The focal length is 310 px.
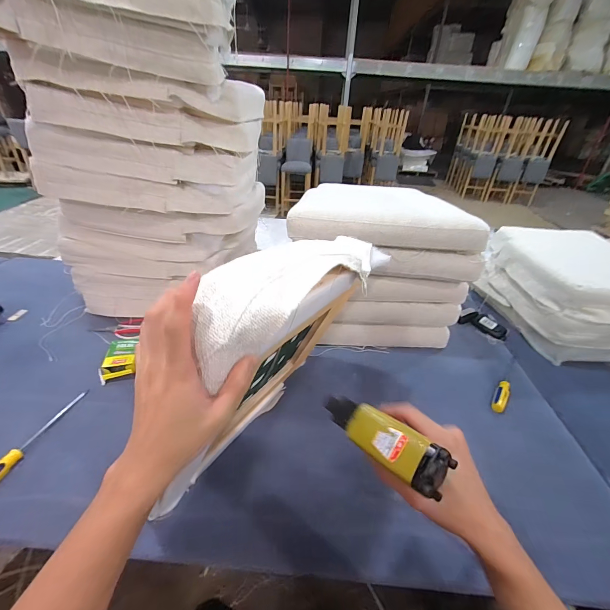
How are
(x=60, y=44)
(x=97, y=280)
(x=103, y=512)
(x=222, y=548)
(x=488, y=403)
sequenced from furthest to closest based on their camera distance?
(x=97, y=280)
(x=488, y=403)
(x=60, y=44)
(x=222, y=548)
(x=103, y=512)

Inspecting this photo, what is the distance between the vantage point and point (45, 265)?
135.2 cm

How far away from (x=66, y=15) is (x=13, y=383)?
32.41 inches

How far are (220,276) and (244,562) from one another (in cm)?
52.2

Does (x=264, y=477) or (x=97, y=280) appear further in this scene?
(x=97, y=280)

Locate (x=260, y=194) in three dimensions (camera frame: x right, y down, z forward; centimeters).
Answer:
(-16.8, -41.6, 116.4)

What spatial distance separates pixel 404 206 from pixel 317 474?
0.728 m

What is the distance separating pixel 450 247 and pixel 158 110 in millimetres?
781

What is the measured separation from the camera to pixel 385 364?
95.9cm

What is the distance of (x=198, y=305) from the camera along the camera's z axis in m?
0.273

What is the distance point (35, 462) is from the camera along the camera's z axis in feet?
2.128

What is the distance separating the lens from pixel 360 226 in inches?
30.04

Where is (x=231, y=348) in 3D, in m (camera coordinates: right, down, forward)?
(-0.066, 0.039, 0.279)

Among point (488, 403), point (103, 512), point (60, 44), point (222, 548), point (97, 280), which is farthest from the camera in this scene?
point (97, 280)

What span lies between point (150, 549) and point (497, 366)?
38.68 inches

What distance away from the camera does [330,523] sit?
1.809ft

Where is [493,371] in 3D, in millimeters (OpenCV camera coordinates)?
(561, 198, 920)

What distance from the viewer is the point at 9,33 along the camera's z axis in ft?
1.989

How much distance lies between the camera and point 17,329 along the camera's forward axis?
37.37 inches

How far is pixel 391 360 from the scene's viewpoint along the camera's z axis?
97.5cm

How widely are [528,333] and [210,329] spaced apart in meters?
1.101

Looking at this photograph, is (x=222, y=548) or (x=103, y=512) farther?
(x=222, y=548)

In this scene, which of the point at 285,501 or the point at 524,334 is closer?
the point at 285,501
